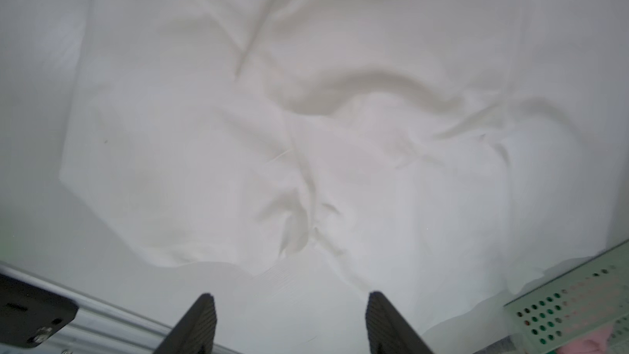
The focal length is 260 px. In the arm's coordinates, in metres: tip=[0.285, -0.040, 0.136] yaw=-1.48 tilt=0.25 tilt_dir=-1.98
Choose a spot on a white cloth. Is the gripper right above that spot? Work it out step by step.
White cloth: pixel (380, 98)
Where the gripper would land: (255, 134)
Gap right in the picture ≈ 0.099 m
Gap up in the picture ≈ 0.018 m
Picture right, in the arm's axes = (cos(yaw), sin(yaw)) = (cos(-1.48), sin(-1.48)) = (0.091, -0.996)
Picture up, in the arm's axes = (-sin(yaw), cos(yaw)) = (0.996, 0.091)
Move = gap right × picture right + gap up × picture up = 0.099 × (0.091, -0.996) + 0.018 × (0.996, 0.091) = (0.027, -0.097) m
Goal = tip + move = (0.285, -0.040) + (0.027, -0.097) = (0.312, -0.137) m
Distance to move = √(0.027² + (-0.097)²) = 0.101 m
Lined up (within 0.02 m)? 0.101 ≥ 0.02, so no
